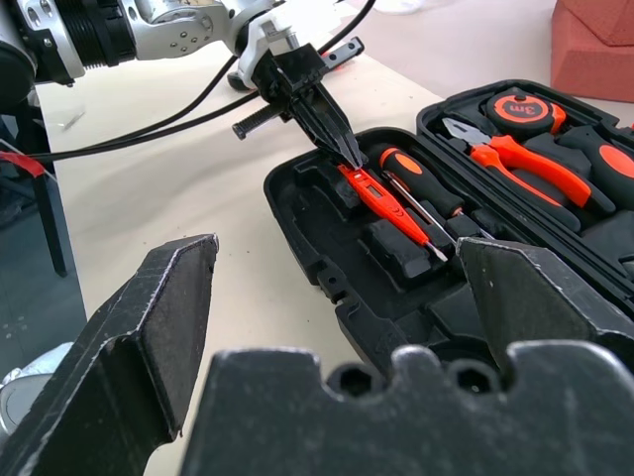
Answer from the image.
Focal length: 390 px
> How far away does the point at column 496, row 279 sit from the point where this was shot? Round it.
Roughly 3 in.
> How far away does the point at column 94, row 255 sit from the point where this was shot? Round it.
Roughly 12 in.
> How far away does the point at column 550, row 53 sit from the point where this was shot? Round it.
Roughly 19 in.
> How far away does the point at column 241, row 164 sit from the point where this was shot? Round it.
Roughly 14 in.
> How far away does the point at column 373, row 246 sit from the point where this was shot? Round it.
Roughly 11 in.
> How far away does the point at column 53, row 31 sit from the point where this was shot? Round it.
Roughly 10 in.
